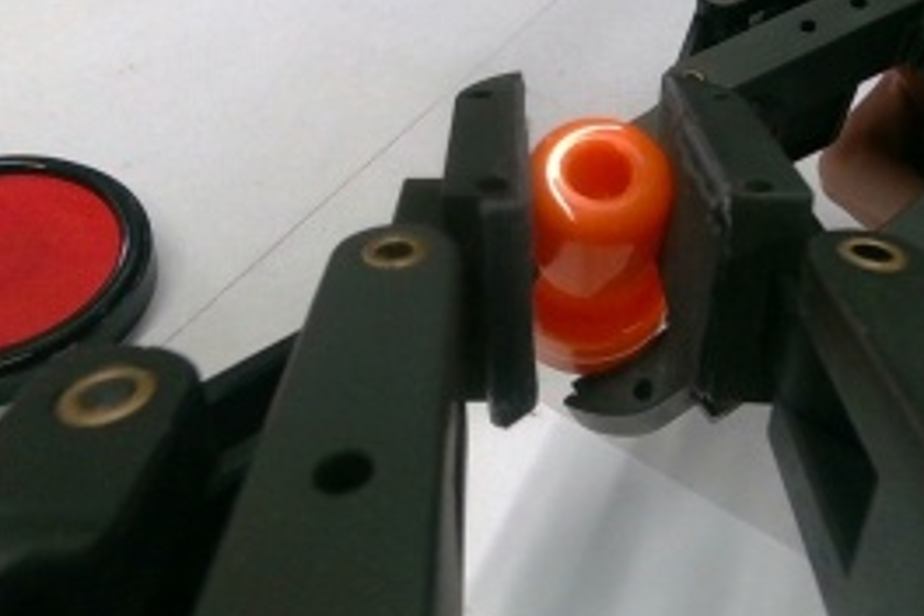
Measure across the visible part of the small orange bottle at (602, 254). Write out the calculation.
Real span ≈ 3.4 cm
Edges: (602, 120), (602, 369)
Span in pixels = 369 - 120 = 249 px
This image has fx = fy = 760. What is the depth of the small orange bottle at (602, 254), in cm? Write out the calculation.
Depth = focal length × real span / span in pixels = 760 × 3.4 / 249 = 10.4 cm
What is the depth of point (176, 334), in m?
0.188
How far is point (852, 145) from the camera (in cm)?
17.6
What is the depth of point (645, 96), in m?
0.295
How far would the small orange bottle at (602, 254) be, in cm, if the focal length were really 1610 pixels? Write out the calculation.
Depth = focal length × real span / span in pixels = 1610 × 3.4 / 249 = 22.0 cm
